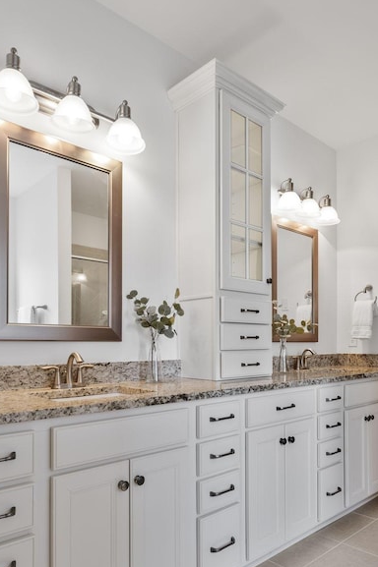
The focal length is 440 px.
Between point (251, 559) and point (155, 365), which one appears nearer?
point (251, 559)

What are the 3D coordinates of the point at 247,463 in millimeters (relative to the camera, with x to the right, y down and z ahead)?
(262, 808, 1882)

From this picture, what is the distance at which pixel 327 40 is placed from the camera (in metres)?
2.62

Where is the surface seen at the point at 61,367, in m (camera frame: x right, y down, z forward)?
(-0.56, 0.37, 1.90)

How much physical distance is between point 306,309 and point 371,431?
3.30 ft

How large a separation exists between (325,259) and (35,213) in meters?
2.40

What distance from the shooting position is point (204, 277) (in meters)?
2.36

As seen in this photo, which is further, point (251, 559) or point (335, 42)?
point (335, 42)

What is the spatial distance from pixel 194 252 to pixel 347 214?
1.84 meters

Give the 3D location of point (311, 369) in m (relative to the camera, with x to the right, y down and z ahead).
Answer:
(0.89, 0.64, 3.14)

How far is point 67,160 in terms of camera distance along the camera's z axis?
2.12 metres

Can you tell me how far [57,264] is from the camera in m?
2.01

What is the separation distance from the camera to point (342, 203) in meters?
3.76

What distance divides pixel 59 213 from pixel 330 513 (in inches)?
83.5

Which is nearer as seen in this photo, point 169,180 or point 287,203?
point 169,180

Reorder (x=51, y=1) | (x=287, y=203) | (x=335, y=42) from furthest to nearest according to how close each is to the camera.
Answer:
(x=287, y=203), (x=335, y=42), (x=51, y=1)

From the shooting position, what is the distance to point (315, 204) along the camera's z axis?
3.24m

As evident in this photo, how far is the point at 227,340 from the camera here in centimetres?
229

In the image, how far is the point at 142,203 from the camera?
2.39 meters

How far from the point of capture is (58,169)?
209 cm

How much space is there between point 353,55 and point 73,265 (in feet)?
6.67

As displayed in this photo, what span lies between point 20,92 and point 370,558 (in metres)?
2.62

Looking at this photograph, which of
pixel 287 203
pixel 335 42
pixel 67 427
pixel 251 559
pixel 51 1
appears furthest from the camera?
pixel 287 203
